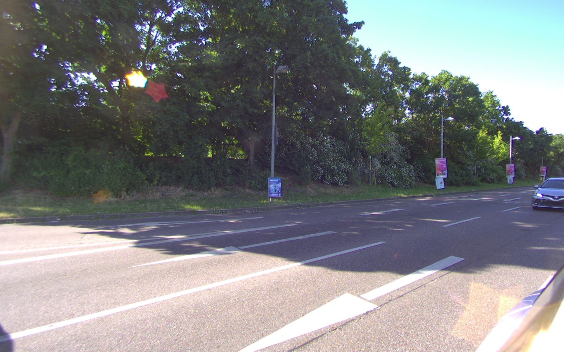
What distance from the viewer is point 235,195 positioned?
14627 mm

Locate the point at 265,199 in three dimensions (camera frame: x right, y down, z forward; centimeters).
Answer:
(-61, 127, 1446)

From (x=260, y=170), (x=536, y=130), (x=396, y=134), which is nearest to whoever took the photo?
(x=260, y=170)

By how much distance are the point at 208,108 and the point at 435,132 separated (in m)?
30.5

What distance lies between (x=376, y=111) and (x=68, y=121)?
19.8m

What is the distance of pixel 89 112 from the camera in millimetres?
14960

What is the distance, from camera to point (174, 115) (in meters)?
12.0

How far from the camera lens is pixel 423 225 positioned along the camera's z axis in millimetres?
8641

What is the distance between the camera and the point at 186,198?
13.1 meters

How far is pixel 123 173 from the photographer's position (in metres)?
12.4

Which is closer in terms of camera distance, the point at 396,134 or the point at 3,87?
the point at 3,87

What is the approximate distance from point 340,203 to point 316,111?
472 centimetres

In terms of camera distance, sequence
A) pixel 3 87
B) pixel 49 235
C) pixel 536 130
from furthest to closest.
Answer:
pixel 536 130, pixel 3 87, pixel 49 235

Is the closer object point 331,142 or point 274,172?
point 274,172

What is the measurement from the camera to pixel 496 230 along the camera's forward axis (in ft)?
26.1

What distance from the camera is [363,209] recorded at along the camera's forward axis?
12.5 metres

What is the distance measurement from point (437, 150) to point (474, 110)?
326 inches

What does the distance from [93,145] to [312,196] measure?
40.1 ft

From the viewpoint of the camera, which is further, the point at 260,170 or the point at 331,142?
the point at 331,142

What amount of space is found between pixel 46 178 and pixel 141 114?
4295 millimetres

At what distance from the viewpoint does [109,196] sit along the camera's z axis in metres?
11.9

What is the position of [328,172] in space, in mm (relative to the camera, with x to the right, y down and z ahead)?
(3493, 11, 20220)

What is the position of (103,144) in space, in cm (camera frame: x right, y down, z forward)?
(-843, -129, 1404)
